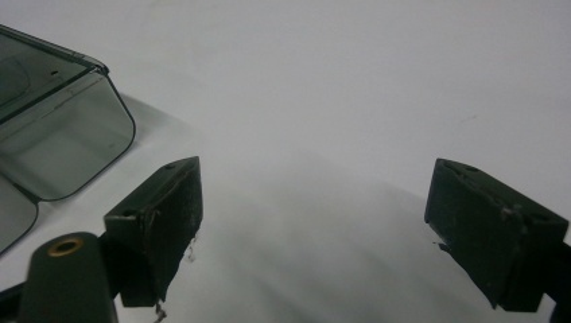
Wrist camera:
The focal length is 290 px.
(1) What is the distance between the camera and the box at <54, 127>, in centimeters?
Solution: The depth is 13.1 cm.
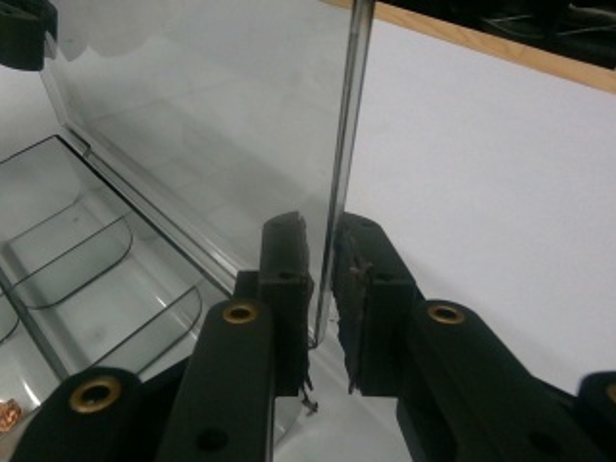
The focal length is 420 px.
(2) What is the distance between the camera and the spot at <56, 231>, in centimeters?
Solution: The depth is 22.2 cm.
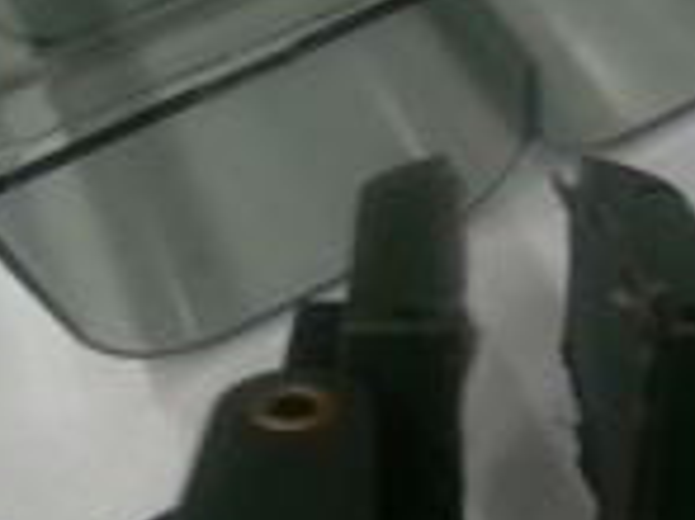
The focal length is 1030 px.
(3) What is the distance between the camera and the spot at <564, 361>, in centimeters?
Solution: The depth is 12.2 cm.
